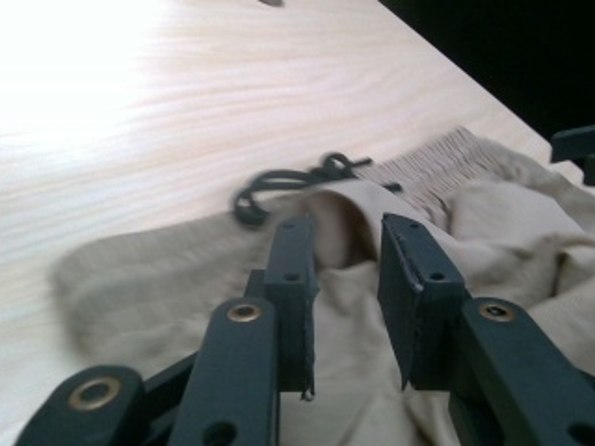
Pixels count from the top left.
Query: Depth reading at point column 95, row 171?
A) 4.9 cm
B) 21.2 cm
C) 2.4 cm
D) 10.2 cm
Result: B) 21.2 cm
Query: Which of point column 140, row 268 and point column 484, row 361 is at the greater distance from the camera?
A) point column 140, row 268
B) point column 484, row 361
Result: A) point column 140, row 268
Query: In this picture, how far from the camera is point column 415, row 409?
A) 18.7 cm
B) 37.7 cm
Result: A) 18.7 cm
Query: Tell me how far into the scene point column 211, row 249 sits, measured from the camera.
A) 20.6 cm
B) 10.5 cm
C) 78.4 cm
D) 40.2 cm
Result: A) 20.6 cm
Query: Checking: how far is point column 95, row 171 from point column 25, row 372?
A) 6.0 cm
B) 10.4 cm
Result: B) 10.4 cm
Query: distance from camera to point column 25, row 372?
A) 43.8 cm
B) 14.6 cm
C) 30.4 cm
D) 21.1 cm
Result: B) 14.6 cm
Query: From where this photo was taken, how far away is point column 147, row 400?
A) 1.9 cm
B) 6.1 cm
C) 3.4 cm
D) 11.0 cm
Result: B) 6.1 cm
